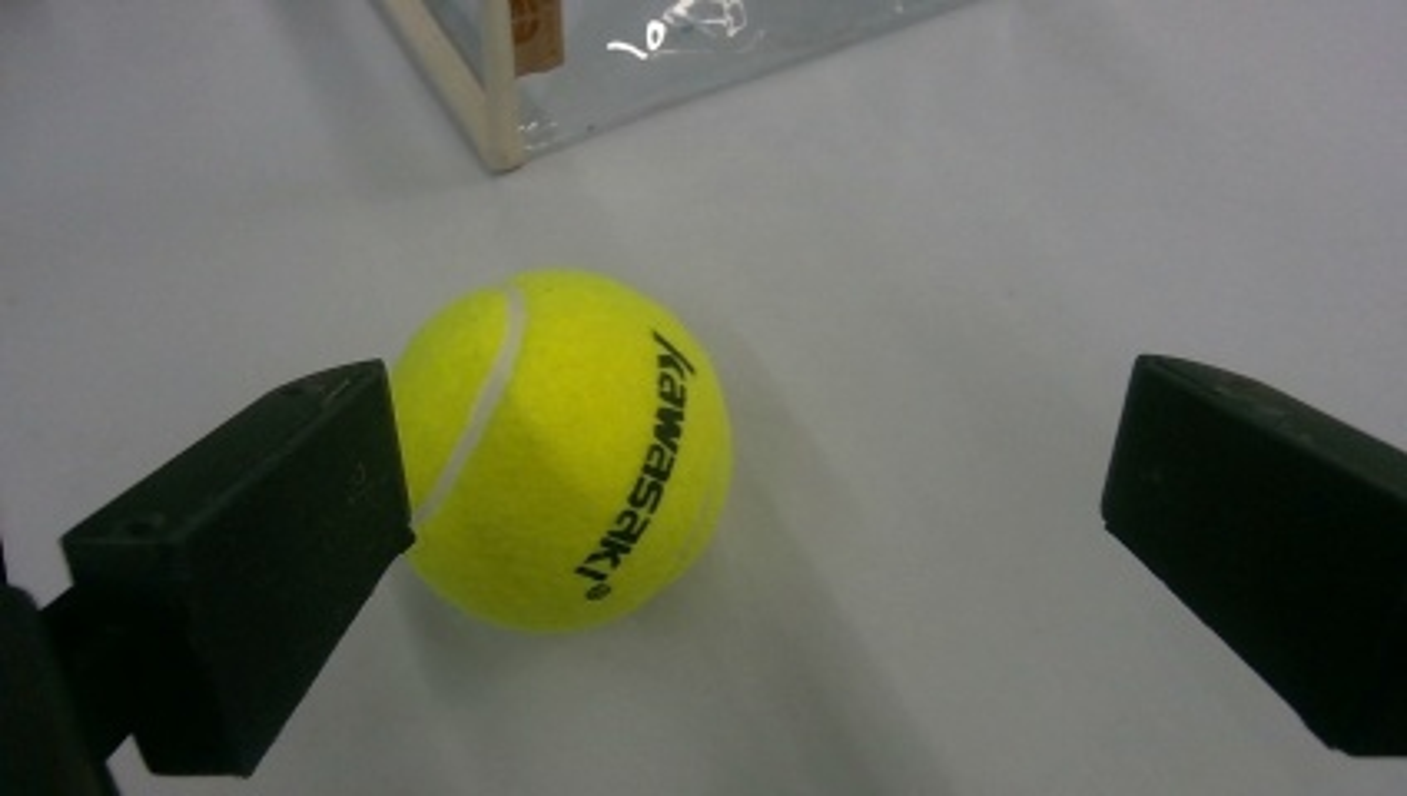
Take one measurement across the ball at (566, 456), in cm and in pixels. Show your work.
True span: about 6.3 cm
Edge pixels: (547, 269), (584, 626)
Span in pixels = sqrt((584 - 547)^2 + (626 - 269)^2) = 359 px
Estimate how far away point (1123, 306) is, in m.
0.204
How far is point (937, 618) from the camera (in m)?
0.160
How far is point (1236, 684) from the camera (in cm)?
15.3
